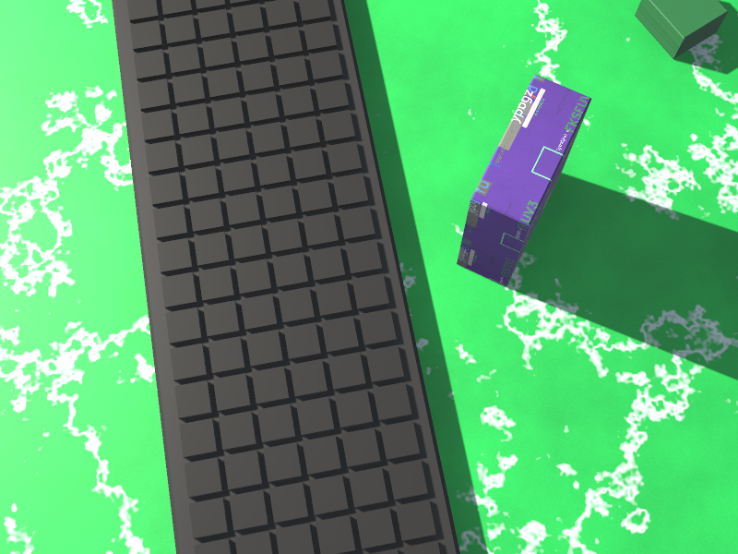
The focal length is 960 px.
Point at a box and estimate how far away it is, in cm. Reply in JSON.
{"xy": [520, 179], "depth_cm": 42.6}
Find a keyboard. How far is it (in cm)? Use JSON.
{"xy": [274, 286], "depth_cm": 48.7}
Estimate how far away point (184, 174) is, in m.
0.508
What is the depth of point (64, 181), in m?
0.523
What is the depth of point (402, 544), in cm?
44.5
